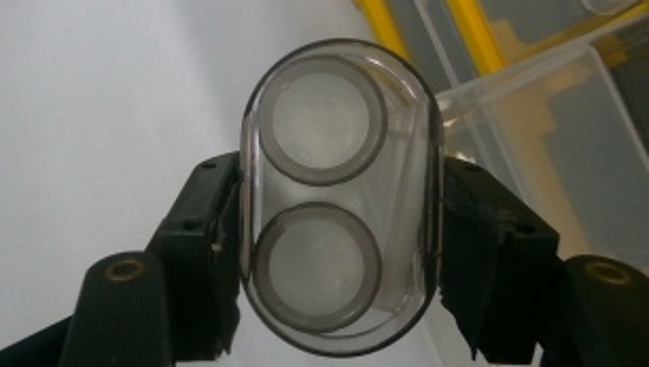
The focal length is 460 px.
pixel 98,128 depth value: 31 cm.
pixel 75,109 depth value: 31 cm.
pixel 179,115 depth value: 32 cm.
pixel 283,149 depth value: 8 cm.
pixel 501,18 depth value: 21 cm.
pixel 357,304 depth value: 8 cm.
